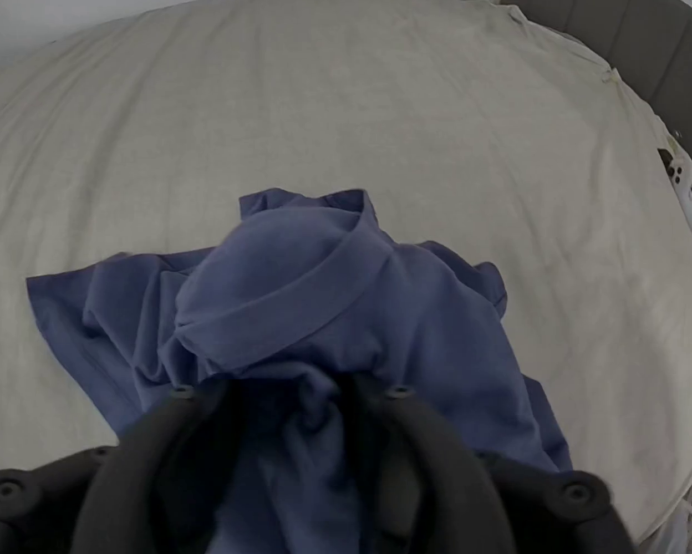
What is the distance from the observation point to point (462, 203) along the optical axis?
235 millimetres

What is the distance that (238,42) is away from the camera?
34.3cm

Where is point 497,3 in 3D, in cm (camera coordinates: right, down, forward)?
(55.8, -86.6, 70.0)

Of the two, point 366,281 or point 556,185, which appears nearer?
point 366,281

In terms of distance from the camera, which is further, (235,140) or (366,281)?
(235,140)

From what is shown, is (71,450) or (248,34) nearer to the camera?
(71,450)

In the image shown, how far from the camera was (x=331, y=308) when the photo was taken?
13.1 cm

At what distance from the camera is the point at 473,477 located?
7.0cm

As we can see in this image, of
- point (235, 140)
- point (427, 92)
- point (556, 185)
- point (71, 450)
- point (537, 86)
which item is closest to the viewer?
point (71, 450)

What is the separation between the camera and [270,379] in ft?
0.429

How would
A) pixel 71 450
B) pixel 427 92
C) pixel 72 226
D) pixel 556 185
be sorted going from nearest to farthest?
pixel 71 450, pixel 72 226, pixel 556 185, pixel 427 92

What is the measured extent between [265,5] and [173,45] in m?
0.257

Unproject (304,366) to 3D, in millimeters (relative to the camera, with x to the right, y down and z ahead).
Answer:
(-17, 38, 130)

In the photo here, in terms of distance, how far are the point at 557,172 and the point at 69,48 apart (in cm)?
93.4

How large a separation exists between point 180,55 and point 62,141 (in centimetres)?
21.3

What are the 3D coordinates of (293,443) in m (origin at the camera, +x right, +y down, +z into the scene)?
(-0.021, 0.077, 0.130)

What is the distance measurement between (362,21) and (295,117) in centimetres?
34.1

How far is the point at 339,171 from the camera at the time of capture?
0.766 ft

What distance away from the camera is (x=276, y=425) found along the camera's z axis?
0.441ft

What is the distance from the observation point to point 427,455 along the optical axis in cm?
8.2

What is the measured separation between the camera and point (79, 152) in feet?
0.693

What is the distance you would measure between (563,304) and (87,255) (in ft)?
1.149

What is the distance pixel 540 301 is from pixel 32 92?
0.728 meters
